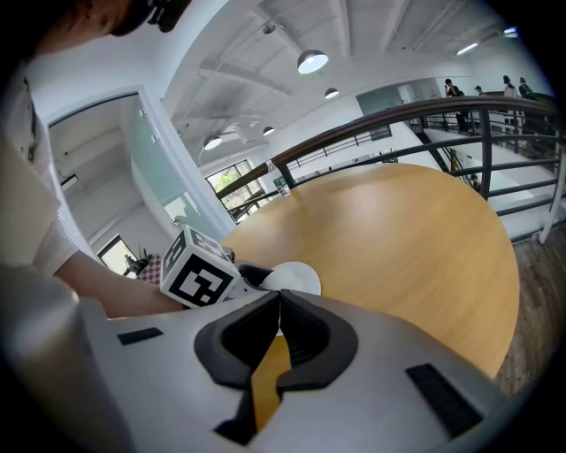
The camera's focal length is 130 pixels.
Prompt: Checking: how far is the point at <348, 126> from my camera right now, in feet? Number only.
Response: 1.9

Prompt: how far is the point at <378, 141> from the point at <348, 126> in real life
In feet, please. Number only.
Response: 20.4

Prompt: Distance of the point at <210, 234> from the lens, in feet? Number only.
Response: 4.4

